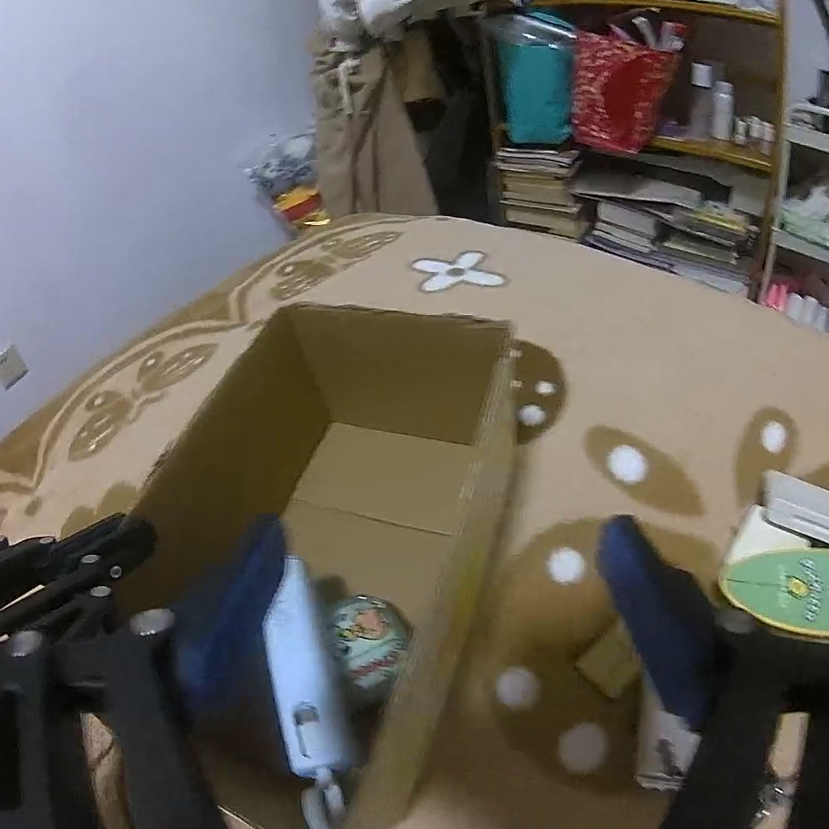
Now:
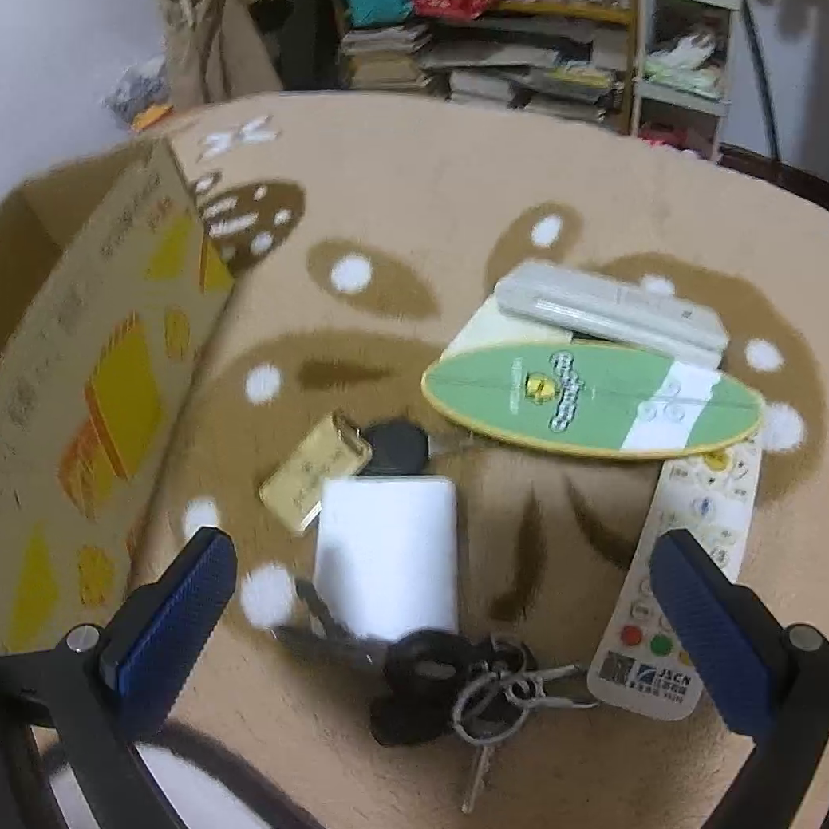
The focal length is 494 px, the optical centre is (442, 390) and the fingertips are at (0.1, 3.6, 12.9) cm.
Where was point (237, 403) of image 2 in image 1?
[544, 582]
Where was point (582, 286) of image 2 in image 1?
[818, 502]
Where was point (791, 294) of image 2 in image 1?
out of view
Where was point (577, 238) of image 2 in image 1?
[796, 446]
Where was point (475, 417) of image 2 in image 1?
[759, 611]
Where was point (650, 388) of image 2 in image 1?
out of view
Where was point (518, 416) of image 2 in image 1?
[785, 609]
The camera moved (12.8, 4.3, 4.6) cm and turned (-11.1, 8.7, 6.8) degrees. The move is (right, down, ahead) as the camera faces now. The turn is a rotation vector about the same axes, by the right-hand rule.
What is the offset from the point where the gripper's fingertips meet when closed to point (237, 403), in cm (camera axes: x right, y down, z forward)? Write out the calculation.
In image 1: (544, 582)
Lens distortion: too large to triangulate
Depth ~ 23.3 cm
Right of the camera ~ -10.3 cm
Down from the camera ~ 0.6 cm
From the fingertips = (right, down, depth) - fingertips = (-10.3, 0.6, 23.3) - (0.1, 3.6, 12.9) = (-10.4, -3.0, 10.4) cm
Would closing now pinch that exact spot? no
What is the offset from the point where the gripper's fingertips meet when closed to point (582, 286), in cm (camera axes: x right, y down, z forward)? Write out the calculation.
In image 1: (818, 502)
Lens distortion: too large to triangulate
Depth ~ 22.1 cm
Right of the camera ~ 6.5 cm
Down from the camera ~ -4.9 cm
From the fingertips = (right, down, depth) - fingertips = (6.5, -4.9, 22.1) - (0.1, 3.6, 12.9) = (6.4, -8.5, 9.2) cm
Would closing now pinch that exact spot? no
